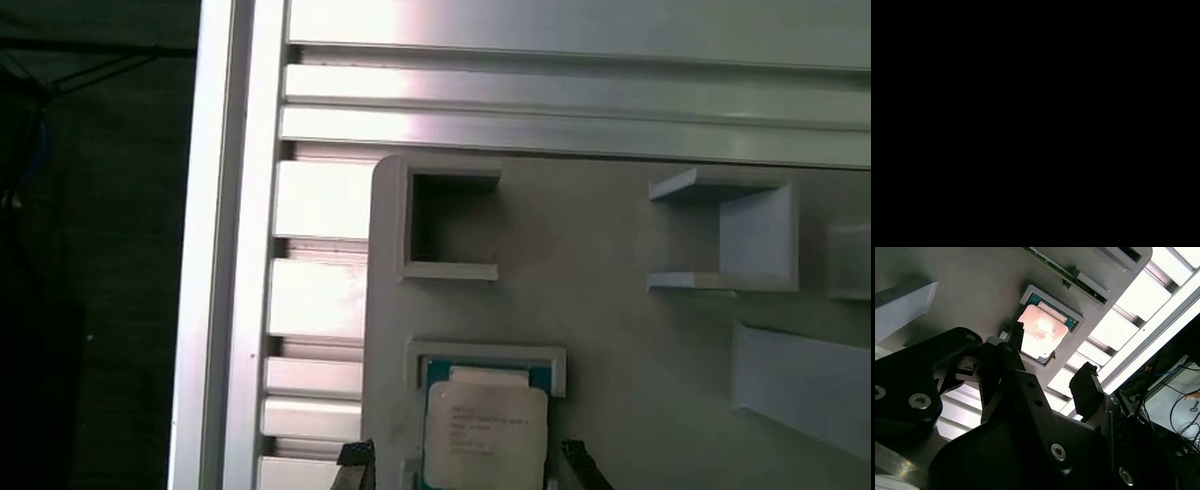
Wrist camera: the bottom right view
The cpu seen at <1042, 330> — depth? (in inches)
7.1 inches.
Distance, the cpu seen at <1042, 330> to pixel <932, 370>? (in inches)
4.6 inches.
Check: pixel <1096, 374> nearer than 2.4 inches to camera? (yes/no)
No.
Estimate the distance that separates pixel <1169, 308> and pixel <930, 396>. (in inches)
8.5 inches.
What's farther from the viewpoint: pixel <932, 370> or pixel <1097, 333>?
Pixel <1097, 333>.
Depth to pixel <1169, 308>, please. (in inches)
7.5 inches.
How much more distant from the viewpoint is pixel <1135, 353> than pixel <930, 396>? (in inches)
6.0 inches.
